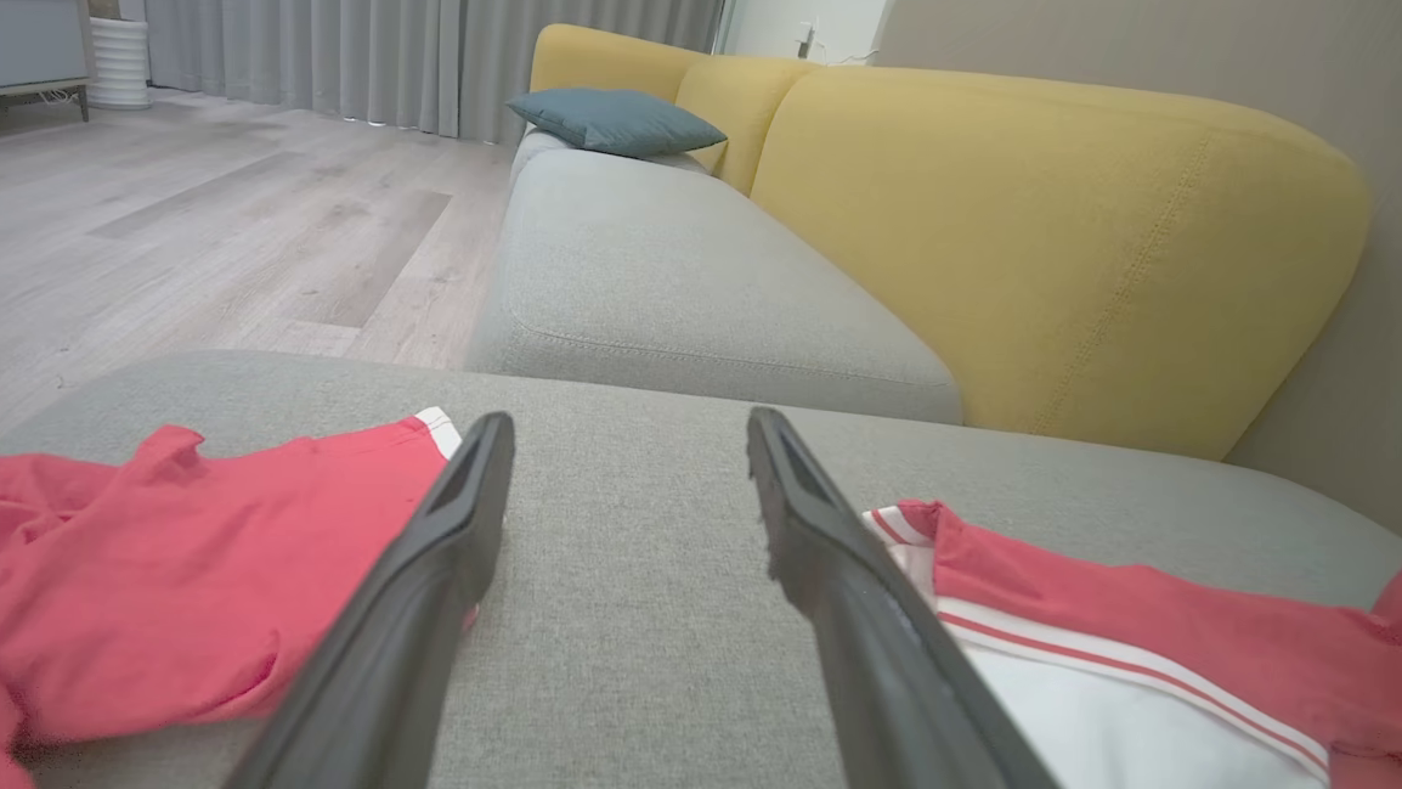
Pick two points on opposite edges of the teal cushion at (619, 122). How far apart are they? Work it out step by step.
True size: about 54.3 cm
Opposite edges: (526, 120), (713, 126)
Apparent size = sqrt((713 - 526)^2 + (126 - 120)^2) = 187 px
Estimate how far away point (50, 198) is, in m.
1.496
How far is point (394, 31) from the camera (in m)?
3.153
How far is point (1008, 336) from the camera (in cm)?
68.3
